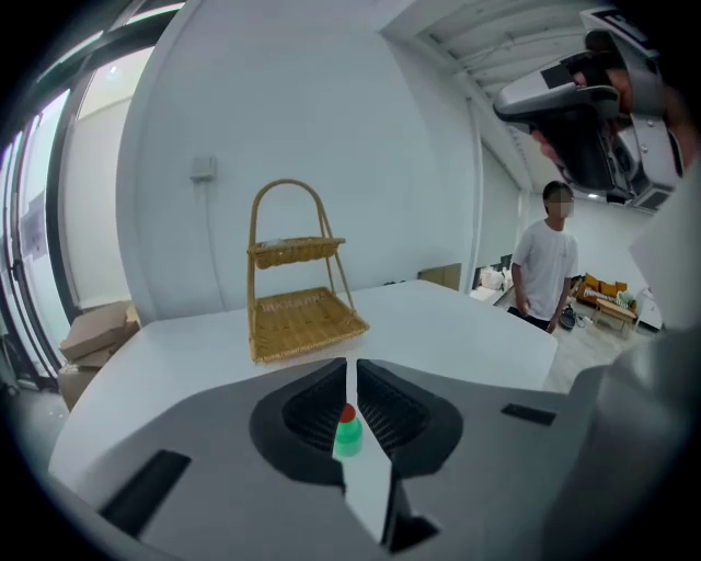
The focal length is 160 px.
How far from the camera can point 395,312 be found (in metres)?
0.48

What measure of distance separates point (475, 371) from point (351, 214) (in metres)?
0.70

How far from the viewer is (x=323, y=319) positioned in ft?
1.34

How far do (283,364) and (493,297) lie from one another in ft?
10.28

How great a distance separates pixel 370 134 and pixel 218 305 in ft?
3.29

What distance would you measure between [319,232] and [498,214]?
3165 millimetres

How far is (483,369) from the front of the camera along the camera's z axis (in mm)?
248

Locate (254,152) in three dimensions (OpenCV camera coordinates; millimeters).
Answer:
(-353, -451, 456)

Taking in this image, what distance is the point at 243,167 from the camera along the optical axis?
1.491ft

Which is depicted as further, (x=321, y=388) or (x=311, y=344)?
(x=311, y=344)

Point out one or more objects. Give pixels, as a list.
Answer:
- small green bottle [346, 435]

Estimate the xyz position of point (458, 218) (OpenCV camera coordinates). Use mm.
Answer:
(849, -480, 1156)

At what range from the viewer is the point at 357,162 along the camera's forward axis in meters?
0.66

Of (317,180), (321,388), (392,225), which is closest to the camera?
(321,388)

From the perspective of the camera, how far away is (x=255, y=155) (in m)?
0.46

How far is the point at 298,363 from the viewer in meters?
0.29

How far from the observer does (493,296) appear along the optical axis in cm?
222.8

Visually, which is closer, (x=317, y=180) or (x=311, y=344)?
(x=311, y=344)
